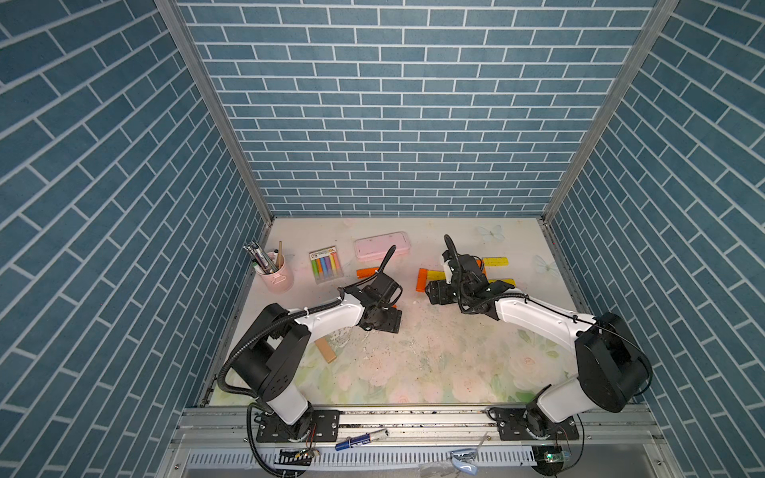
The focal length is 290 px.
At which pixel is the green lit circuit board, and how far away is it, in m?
(550, 459), 0.714 m
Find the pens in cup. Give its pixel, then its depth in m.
(261, 261), 0.932 m
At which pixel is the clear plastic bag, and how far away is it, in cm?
(463, 459), 69.7 cm
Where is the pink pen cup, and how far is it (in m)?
(281, 281), 0.942 m
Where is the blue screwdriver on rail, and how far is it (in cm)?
(357, 440), 71.7 cm
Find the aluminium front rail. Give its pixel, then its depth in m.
(216, 436), 0.740 m
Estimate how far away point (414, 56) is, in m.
0.804
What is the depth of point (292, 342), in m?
0.457
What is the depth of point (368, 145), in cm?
101.1
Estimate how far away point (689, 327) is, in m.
0.670
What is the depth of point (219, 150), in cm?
94.7
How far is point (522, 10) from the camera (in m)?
0.729
